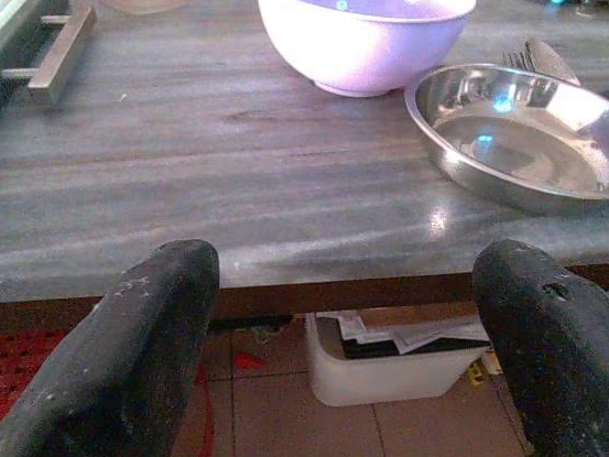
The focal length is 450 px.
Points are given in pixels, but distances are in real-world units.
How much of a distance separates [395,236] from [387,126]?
0.314ft

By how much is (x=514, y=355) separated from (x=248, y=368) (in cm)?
84.9

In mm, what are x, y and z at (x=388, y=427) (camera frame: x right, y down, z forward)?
(160, 382, 824)

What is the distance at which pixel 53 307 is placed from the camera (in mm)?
179

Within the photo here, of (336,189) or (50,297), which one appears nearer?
(50,297)

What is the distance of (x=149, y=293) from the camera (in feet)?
0.231

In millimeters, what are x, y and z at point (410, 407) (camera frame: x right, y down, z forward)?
(209, 356, 854)

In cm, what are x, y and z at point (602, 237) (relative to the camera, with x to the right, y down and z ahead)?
(14.6, 0.4, 20.9)

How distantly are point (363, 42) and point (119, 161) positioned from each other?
0.143 meters

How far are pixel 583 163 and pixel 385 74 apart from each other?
126 mm

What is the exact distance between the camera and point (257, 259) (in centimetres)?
18.2

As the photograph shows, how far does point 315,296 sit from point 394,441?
73.2 cm

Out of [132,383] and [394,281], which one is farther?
[394,281]

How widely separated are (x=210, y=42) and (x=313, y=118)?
0.130 meters

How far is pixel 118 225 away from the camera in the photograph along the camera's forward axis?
188 millimetres

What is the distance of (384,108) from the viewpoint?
0.919 feet

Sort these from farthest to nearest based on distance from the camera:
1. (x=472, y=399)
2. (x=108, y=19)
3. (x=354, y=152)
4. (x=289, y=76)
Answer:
(x=472, y=399) → (x=108, y=19) → (x=289, y=76) → (x=354, y=152)

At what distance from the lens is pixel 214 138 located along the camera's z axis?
0.242 meters

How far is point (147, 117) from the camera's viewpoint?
9.94 inches

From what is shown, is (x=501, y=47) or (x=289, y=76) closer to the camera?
(x=289, y=76)

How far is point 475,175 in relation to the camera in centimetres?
21.2

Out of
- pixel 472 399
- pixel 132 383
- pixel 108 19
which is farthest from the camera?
pixel 472 399

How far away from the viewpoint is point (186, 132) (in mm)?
244
